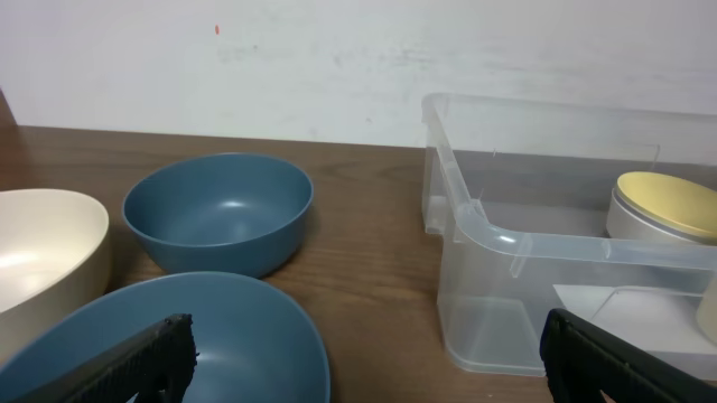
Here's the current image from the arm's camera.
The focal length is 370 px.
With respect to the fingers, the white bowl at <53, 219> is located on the left.
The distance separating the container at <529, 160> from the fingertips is 411 millimeters.
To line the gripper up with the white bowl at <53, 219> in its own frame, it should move 285 millimeters left and 89 millimeters down.
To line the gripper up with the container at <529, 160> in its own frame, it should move 204 millimeters right and 76 millimeters down.
